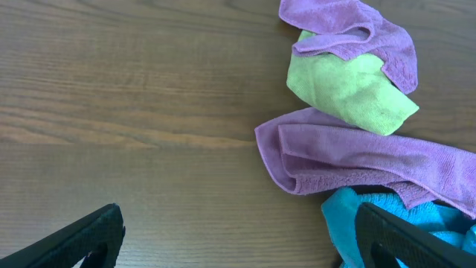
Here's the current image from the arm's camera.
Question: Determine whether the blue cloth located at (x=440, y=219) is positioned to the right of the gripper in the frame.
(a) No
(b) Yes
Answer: (b)

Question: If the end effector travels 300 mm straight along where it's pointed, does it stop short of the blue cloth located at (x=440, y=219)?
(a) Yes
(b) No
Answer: (b)

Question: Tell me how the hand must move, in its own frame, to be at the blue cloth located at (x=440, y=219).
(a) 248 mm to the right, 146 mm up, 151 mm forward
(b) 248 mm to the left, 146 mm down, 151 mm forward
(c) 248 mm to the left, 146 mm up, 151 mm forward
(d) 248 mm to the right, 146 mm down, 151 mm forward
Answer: (d)

